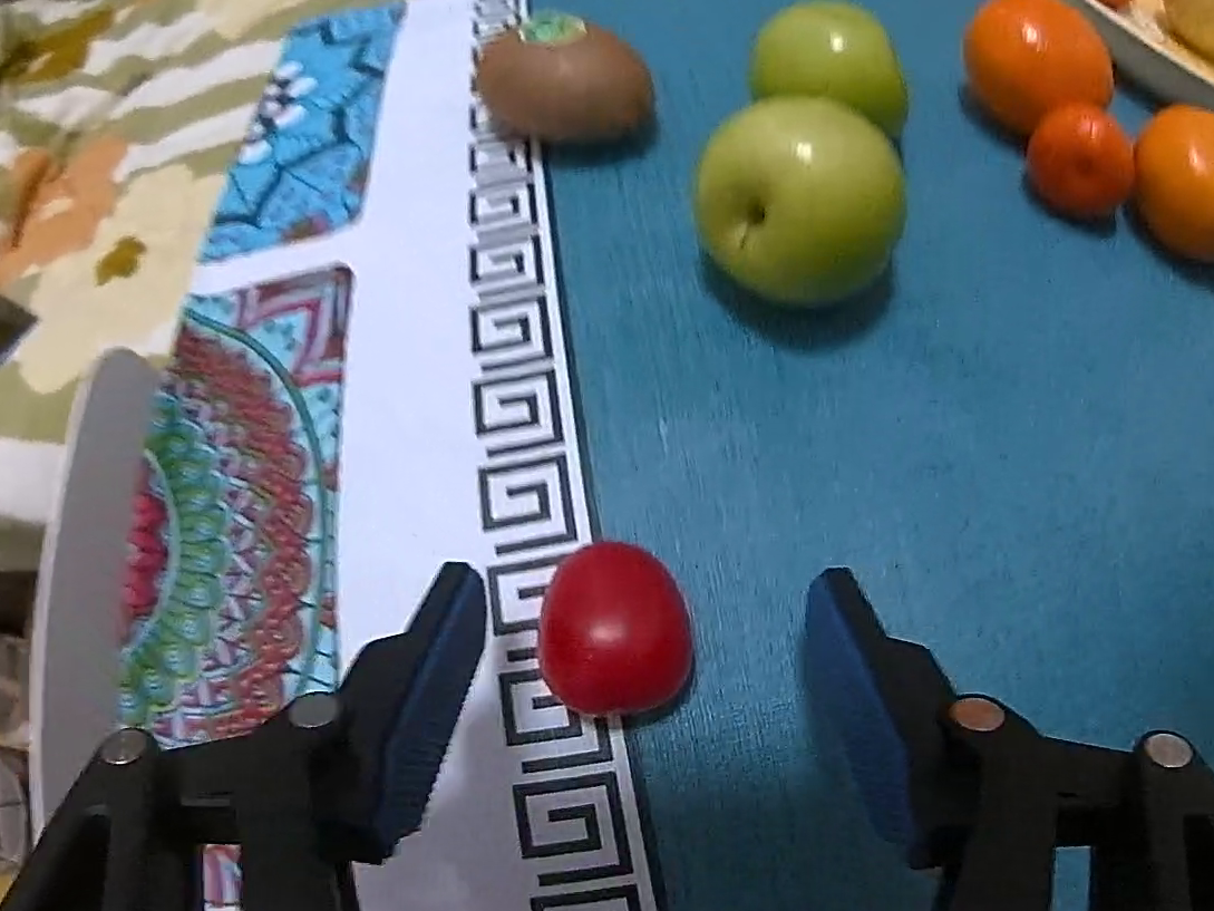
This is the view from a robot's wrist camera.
Question: Across, is the small red fruit at (612,609) bigger than 69 millimetres? (yes/no)
Answer: No

Question: Which object lies further away from the lens, the small red fruit at (612,609) or the blue cloth at (1033,448)?
Answer: blue cloth

